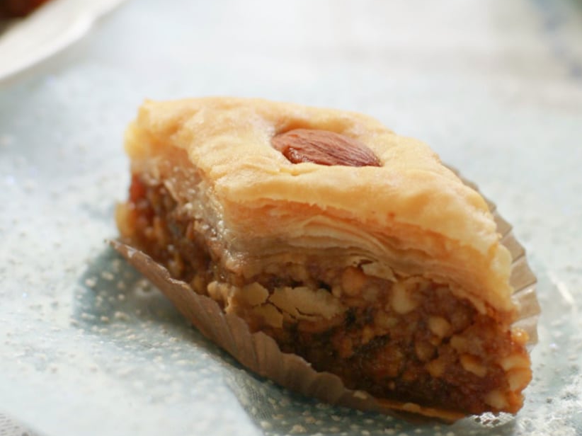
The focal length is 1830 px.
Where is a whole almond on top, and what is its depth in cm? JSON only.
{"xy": [323, 148], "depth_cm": 31.0}
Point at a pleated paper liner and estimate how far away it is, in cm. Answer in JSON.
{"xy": [297, 366], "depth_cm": 29.4}
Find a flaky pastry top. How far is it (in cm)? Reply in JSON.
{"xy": [318, 193], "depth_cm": 29.5}
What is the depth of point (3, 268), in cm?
30.8
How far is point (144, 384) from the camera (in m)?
0.279
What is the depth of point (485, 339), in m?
0.299
